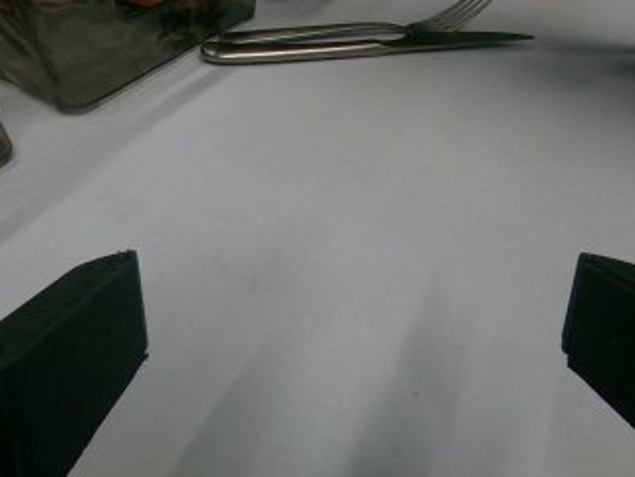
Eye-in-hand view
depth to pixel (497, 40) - 29.8 centimetres
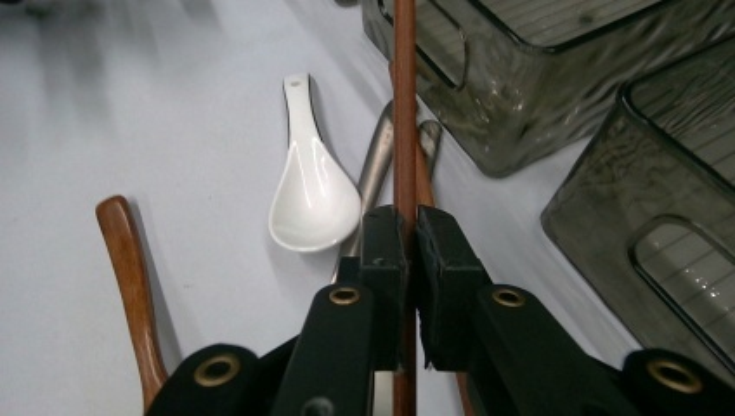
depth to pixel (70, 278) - 18.1 centimetres
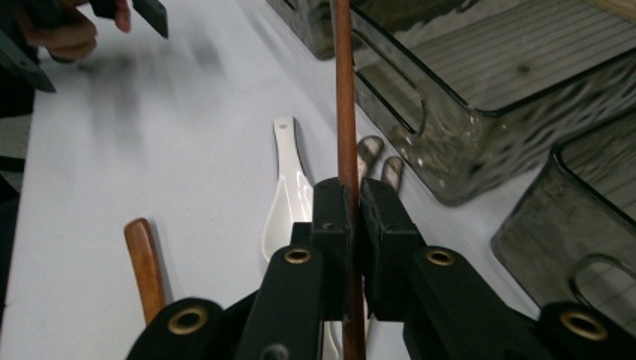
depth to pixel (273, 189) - 21.9 centimetres
